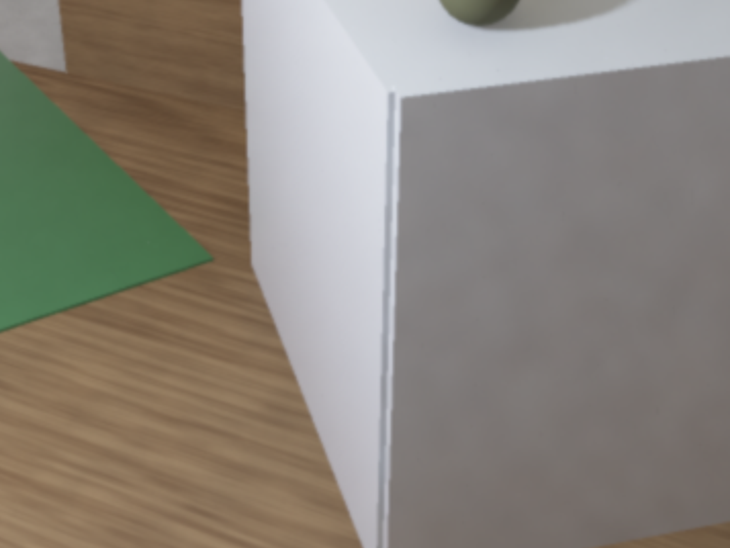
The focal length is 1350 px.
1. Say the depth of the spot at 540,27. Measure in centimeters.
Looks like 62.0 centimetres.
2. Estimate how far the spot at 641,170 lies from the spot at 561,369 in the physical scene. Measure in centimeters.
roughly 11.0 centimetres
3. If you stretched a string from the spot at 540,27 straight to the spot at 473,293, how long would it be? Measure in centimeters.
12.5 centimetres
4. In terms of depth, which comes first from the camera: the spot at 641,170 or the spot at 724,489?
The nearer one is the spot at 641,170.
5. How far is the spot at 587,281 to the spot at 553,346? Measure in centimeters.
I'd say 3.8 centimetres.
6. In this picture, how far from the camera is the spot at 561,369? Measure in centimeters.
About 66.7 centimetres.
